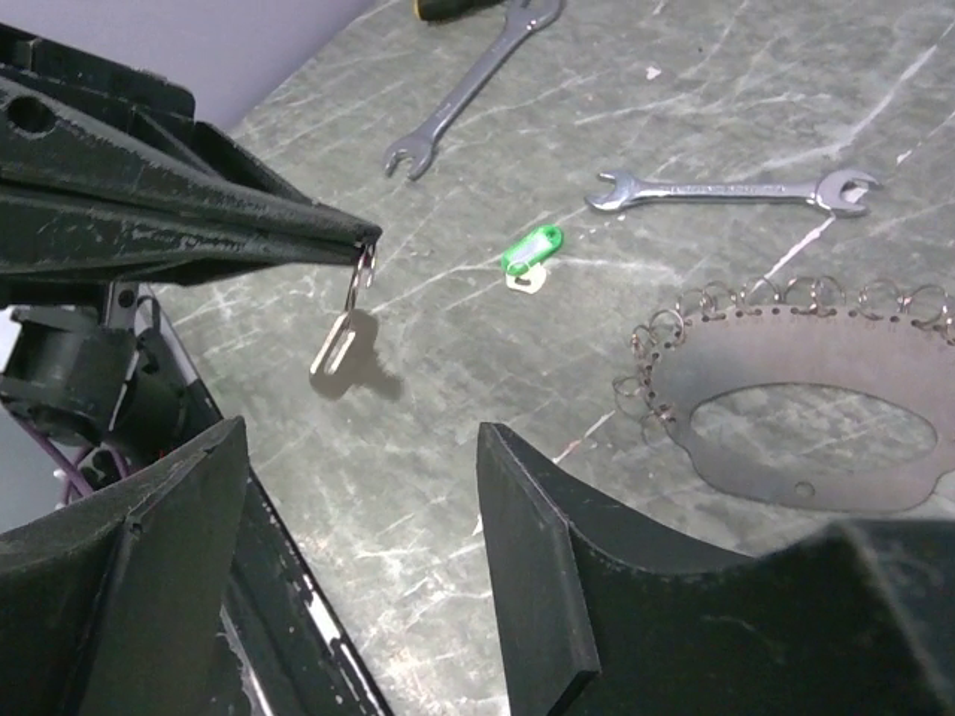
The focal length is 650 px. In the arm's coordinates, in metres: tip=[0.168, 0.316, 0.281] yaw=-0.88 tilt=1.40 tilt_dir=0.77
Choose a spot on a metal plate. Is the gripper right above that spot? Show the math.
Metal plate: at (884, 358)
Where the gripper would land: (574, 603)
Gap right in the image ≈ 0.184 m
Gap up in the image ≈ 0.114 m
Image right, in the arm's axes = (cos(yaw), sin(yaw)) = (cos(-0.88), sin(-0.88)) = (0.637, -0.771)
Image up, in the arm's axes = (-sin(yaw), cos(yaw)) = (0.771, 0.637)
Move = gap right * image right + gap up * image up = 0.184 * (0.637, -0.771) + 0.114 * (0.771, 0.637) = (0.205, -0.069) m
Goal = tip + move = (0.168, 0.316) + (0.205, -0.069) = (0.373, 0.247) m
Distance to move = sqrt(0.205^2 + (-0.069)^2) = 0.216 m
Lined up (within 0.02 m)? 0.216 >= 0.02, so no
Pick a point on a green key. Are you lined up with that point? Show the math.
Green key: at (536, 246)
Where the gripper would land: (574, 603)
Gap right in the image ≈ 0.008 m, ignoring height (the point only appears left of the landing spot because of the viewpoint)
Gap up in the image ≈ 0.240 m
Image right, in the arm's axes = (cos(yaw), sin(yaw)) = (cos(-0.88), sin(-0.88)) = (0.637, -0.771)
Image up, in the arm's axes = (-sin(yaw), cos(yaw)) = (0.771, 0.637)
Move = gap right * image right + gap up * image up = 0.008 * (0.637, -0.771) + 0.240 * (0.771, 0.637) = (0.190, 0.147) m
Goal = tip + move = (0.168, 0.316) + (0.190, 0.147) = (0.358, 0.463) m
Distance to move = sqrt(0.190^2 + 0.147^2) = 0.240 m
Lined up (within 0.02 m)? 0.240 >= 0.02, so no
